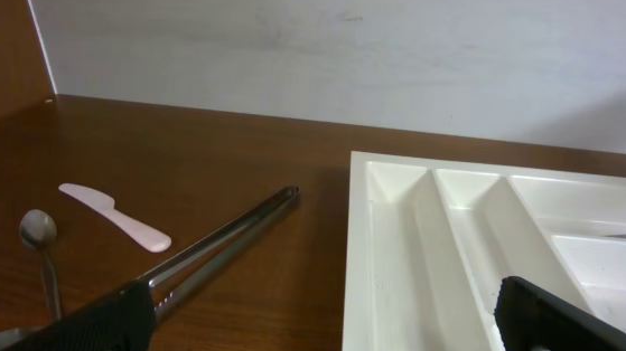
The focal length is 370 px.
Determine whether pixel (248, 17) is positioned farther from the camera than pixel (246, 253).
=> Yes.
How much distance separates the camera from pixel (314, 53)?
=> 571 millimetres.
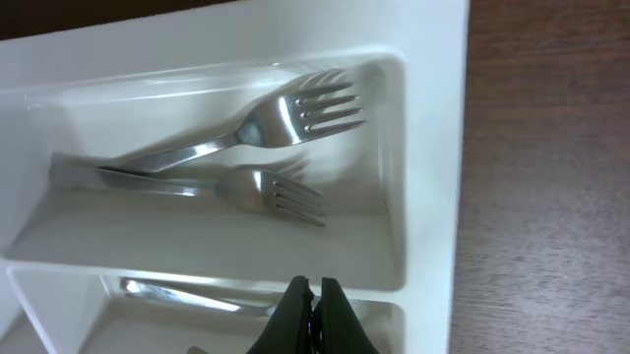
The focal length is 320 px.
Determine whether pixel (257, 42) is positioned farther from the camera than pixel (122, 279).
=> No.
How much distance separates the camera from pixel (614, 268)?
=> 154 millimetres.
